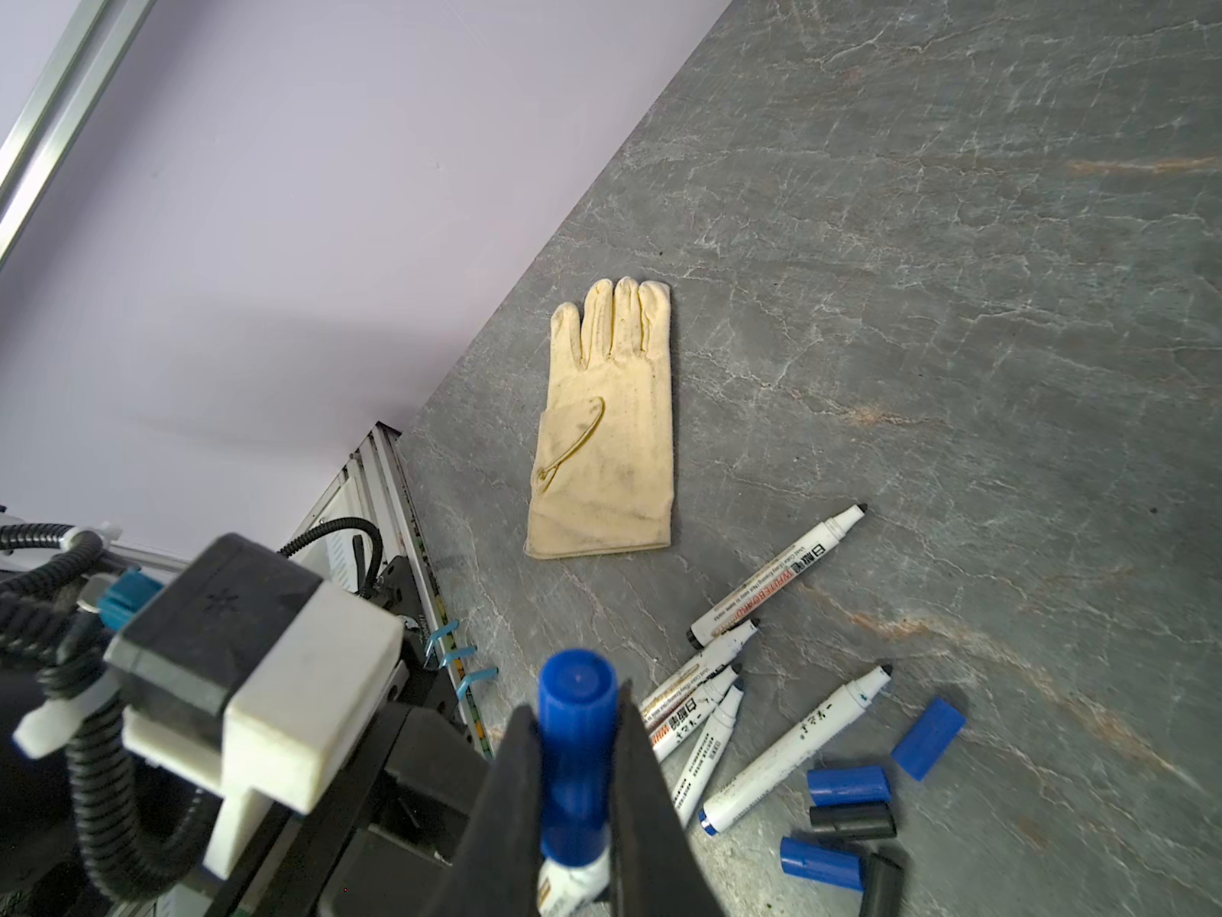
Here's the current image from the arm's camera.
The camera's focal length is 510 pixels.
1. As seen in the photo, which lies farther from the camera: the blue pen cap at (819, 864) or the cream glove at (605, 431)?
The cream glove
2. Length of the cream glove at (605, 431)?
9.1 inches
